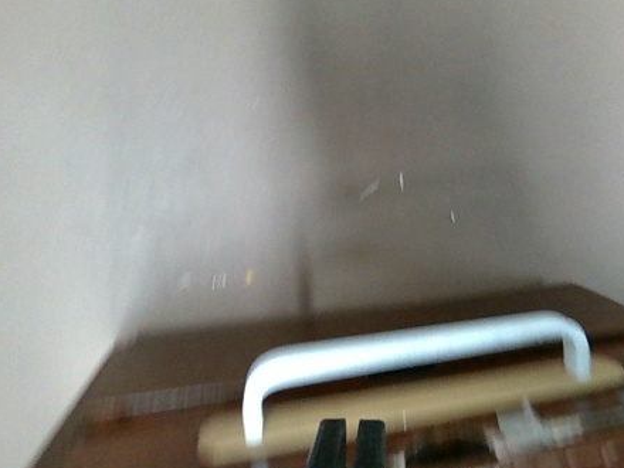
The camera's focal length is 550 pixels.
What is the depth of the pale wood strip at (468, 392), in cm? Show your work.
Actual size ≈ 20.9 cm
Opposite edges: (198, 444), (620, 363)
Size in the image = √((620 - 198)² + (444 - 363)²) = 430 px
Distance = focal length · actual size / size in the image = 550 · 20.9 / 430 = 26.7 cm
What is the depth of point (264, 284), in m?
0.381
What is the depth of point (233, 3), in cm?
34.4
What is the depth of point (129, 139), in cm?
34.5
